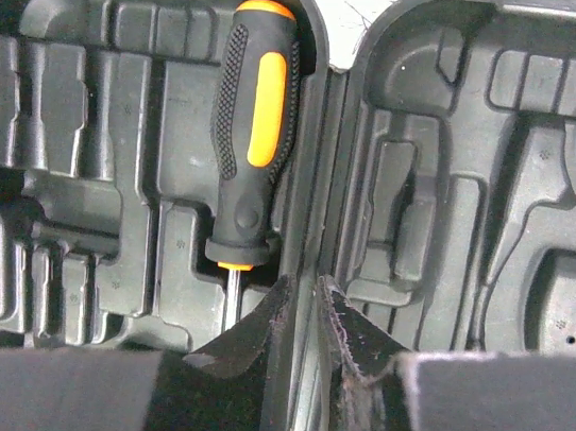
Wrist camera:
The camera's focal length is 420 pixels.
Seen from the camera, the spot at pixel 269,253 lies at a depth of 16.3 centimetres.
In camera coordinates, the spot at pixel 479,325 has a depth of 16.4 centimetres.
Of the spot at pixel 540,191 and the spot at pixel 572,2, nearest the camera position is the spot at pixel 572,2.
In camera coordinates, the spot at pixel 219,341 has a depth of 8.6 centimetres.
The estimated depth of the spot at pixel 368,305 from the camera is 16.4 centimetres.
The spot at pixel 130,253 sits 17.6 centimetres from the camera.
